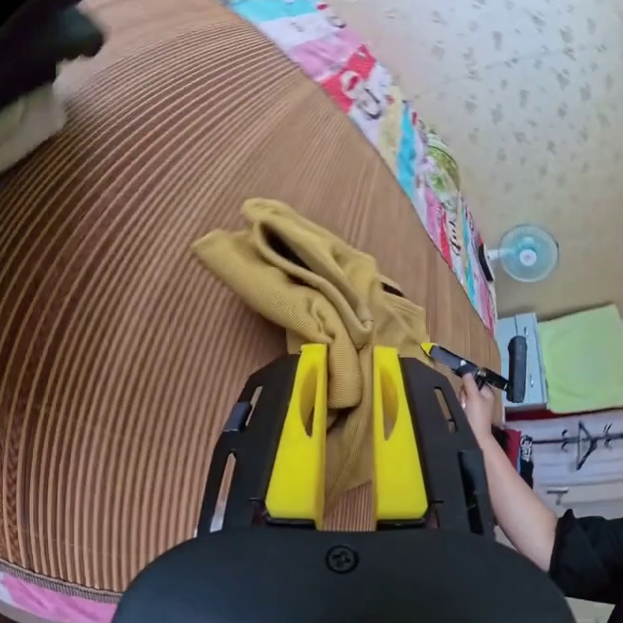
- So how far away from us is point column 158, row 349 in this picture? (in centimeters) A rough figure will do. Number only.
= 20
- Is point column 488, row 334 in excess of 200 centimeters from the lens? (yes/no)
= No.
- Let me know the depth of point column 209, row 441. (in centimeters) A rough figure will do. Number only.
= 20
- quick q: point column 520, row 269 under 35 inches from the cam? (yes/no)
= No.
